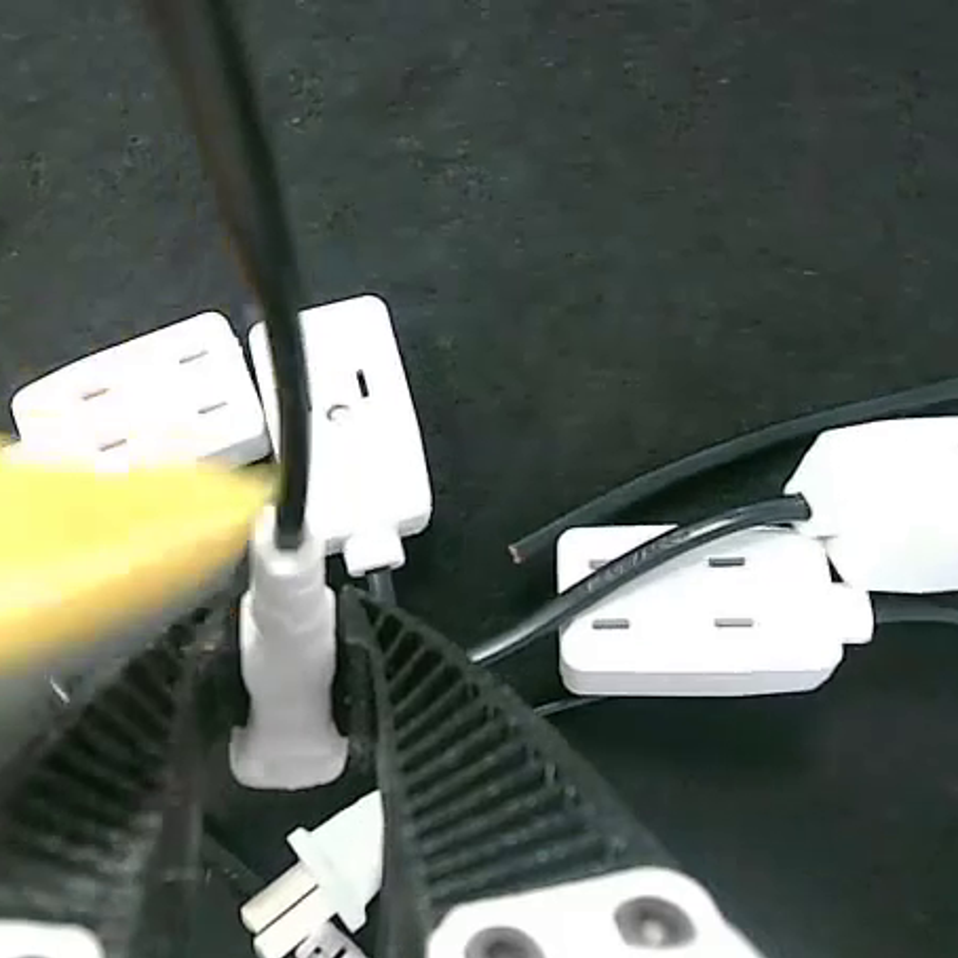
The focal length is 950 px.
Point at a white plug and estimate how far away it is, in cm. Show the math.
Location: (285, 707)
Endpoints: (240, 657), (335, 663)
Apparent size = sqrt((335 - 240)^2 + (663 - 657)^2) = 95 px
Actual size: about 1.2 cm
Depth = focal length * actual size / apparent size = 950 * 1.2 / 95 = 12.0 cm
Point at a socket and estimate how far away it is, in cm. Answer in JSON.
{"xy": [349, 412], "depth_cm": 18.5}
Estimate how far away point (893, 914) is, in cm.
18.0
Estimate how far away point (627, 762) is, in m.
0.188
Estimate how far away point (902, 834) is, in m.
0.183
